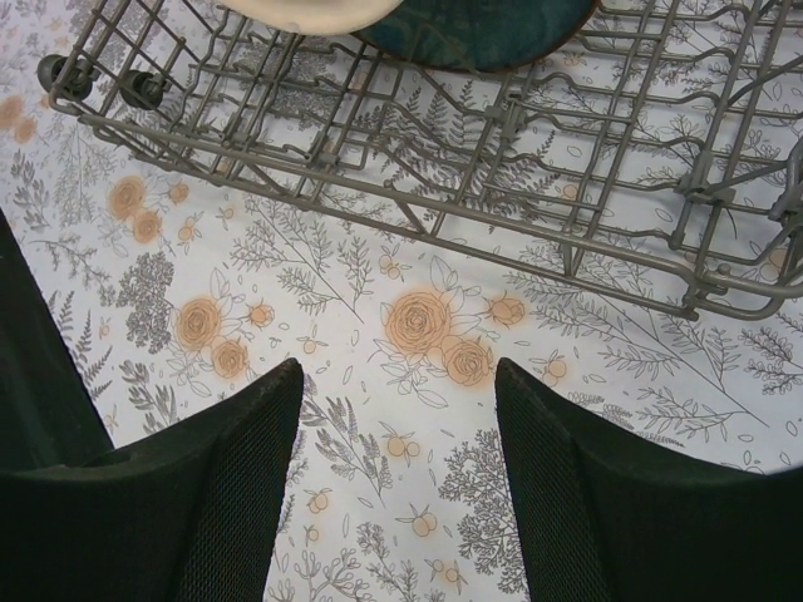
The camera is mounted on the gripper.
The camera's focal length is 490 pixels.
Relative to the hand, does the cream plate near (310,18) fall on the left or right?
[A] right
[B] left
B
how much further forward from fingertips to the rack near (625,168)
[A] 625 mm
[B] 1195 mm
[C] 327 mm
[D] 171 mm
D
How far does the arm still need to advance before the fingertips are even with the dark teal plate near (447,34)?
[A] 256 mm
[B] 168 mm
A
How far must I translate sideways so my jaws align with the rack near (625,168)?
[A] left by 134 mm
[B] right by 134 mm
B
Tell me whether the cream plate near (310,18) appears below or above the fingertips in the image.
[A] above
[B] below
A
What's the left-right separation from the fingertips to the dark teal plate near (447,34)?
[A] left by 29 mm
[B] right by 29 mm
B
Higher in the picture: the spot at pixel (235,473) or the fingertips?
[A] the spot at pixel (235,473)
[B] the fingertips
B
